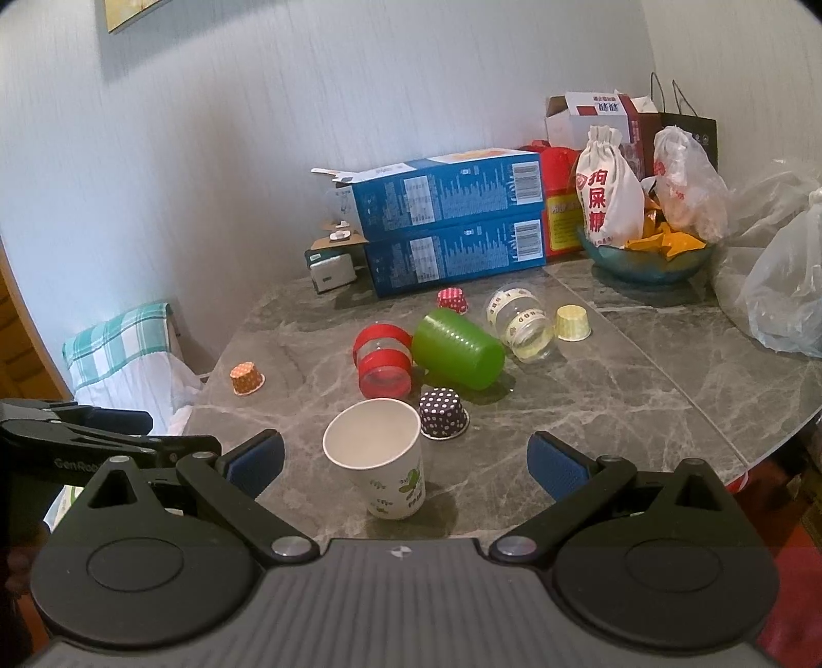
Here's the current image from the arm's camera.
Operator: need width of the white paper cup
In mm, please.
Robot: About 63 millimetres across.
Operator: depth from camera for the plaid cloth
In mm, please.
Robot: The camera is 797 millimetres from the plaid cloth.
Operator: How far away does the white paper cup sit from the point where this was shot (mm)?
Robot: Depth: 288 millimetres.
